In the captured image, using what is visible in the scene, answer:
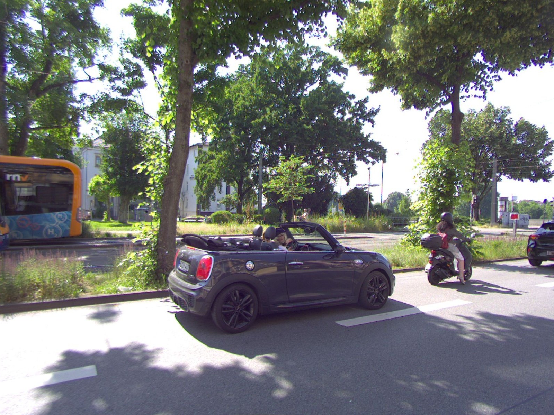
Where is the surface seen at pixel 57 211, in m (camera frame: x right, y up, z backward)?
(-8.63, -0.16, -13.05)

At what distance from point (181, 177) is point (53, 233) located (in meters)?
9.09

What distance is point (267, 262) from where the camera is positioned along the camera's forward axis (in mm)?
4493

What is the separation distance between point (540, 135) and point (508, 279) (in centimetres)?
3971

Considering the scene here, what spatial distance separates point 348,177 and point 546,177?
21.2 metres

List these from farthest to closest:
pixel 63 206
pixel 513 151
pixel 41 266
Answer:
pixel 513 151
pixel 63 206
pixel 41 266

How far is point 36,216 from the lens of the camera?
1268cm

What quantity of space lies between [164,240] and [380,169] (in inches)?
2146

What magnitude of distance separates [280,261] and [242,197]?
5369cm

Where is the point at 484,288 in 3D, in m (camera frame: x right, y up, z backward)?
(4.22, -1.59, -7.13)

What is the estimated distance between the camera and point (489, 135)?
37.2 meters

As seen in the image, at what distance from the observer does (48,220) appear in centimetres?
1287

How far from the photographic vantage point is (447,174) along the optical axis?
12173 mm

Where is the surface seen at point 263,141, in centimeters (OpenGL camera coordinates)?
(-182, 811, -4400)

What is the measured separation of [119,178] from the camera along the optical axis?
3896 centimetres

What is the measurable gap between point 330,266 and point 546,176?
1756 inches

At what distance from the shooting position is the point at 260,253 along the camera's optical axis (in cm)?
459

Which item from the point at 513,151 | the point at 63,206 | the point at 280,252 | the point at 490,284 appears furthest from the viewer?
the point at 513,151

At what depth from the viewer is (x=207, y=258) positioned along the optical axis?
4.24 m

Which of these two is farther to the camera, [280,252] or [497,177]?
[497,177]

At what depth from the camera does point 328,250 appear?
516cm

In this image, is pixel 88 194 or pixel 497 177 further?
pixel 497 177

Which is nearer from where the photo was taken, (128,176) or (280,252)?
(280,252)
